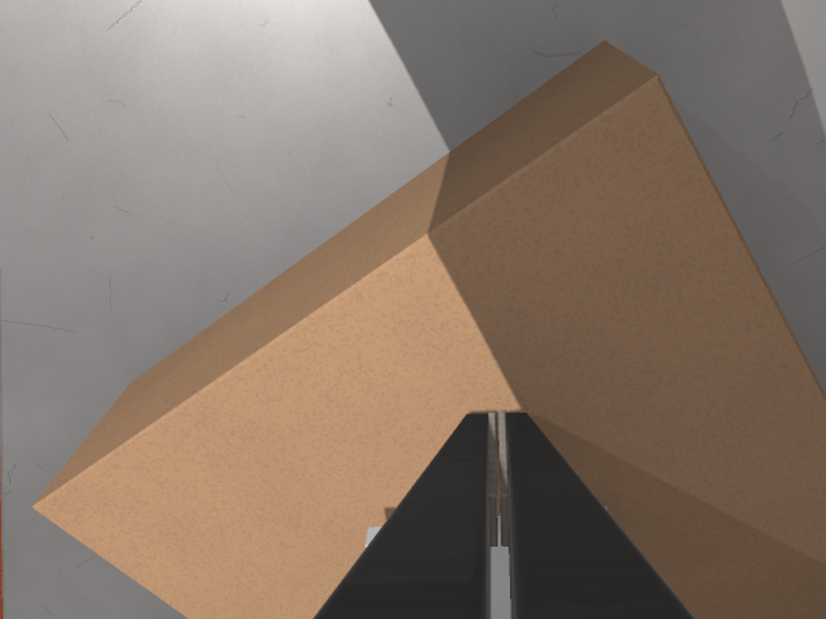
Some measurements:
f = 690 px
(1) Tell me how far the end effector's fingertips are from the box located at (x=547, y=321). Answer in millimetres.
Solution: 33 millimetres
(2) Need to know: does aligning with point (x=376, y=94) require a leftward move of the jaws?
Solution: yes
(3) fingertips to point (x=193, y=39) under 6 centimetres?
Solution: no
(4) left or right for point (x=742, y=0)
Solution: right
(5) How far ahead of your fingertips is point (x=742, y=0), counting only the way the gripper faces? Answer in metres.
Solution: 0.065 metres
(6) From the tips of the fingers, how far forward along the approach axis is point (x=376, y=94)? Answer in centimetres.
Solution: 6.3 centimetres
